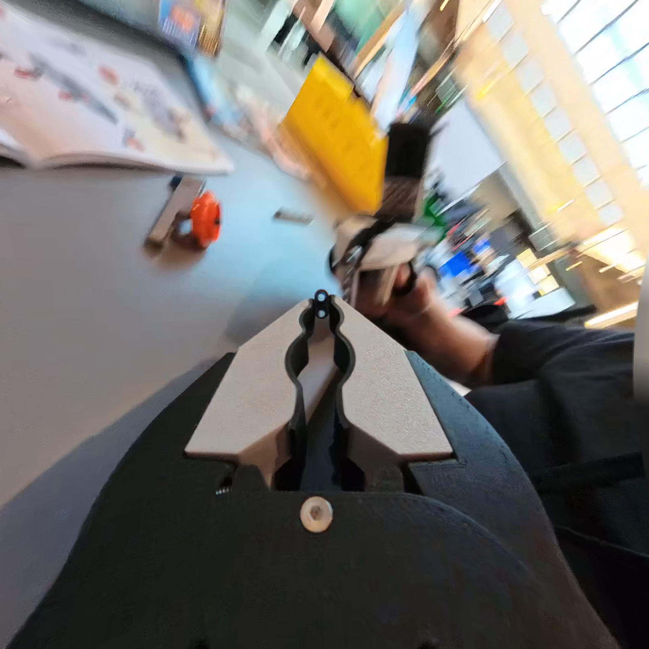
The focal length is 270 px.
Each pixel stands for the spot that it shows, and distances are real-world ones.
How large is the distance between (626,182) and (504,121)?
7.193 feet

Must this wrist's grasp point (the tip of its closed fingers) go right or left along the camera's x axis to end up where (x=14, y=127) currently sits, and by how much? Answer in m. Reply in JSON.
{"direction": "left", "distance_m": 0.168}

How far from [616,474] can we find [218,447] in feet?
0.90

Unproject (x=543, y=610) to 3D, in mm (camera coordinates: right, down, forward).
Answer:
(32, 42, 40)

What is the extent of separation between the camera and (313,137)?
0.54 meters

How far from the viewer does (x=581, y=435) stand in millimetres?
226

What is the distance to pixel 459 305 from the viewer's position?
4103mm

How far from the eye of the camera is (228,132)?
12.98 inches

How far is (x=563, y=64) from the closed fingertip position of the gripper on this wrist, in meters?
6.88

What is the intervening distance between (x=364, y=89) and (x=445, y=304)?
180.95 inches

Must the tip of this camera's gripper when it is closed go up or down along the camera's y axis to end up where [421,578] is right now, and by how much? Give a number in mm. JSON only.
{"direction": "down", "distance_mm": 54}

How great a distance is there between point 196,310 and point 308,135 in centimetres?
51.5

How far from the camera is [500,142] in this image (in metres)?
4.91

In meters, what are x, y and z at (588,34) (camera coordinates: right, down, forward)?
(4.051, -4.450, 4.176)

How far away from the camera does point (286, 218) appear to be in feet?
1.11

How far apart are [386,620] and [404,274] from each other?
0.22 metres

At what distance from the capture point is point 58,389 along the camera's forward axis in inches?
4.61

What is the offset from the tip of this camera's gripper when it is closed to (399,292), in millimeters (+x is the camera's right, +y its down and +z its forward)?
(69, -15, 93)

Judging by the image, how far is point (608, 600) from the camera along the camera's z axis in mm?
161

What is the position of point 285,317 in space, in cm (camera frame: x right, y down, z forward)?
(-1.6, -0.3, 11.4)

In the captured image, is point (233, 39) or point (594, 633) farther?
point (233, 39)

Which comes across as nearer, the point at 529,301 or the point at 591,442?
the point at 591,442

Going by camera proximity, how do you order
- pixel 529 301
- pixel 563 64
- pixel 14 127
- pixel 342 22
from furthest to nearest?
pixel 563 64 → pixel 342 22 → pixel 529 301 → pixel 14 127

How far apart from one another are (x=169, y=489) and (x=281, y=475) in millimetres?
120

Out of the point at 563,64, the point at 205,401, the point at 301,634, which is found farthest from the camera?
the point at 563,64

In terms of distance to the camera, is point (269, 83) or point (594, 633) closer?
point (594, 633)

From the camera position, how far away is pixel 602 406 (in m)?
0.24
